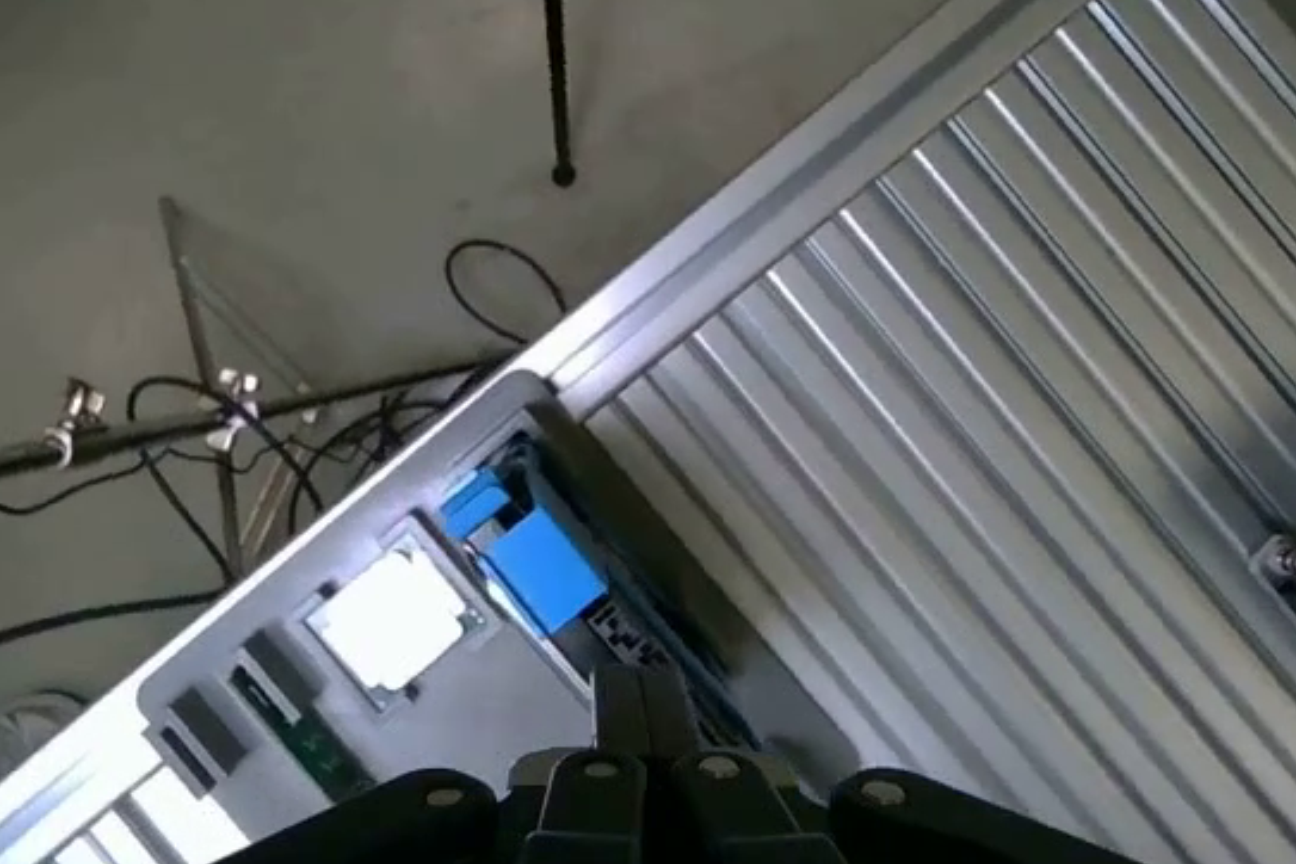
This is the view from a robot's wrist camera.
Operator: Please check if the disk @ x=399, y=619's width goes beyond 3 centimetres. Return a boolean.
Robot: true
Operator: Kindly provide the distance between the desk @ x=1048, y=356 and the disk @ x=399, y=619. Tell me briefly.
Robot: Around 28.3 centimetres.
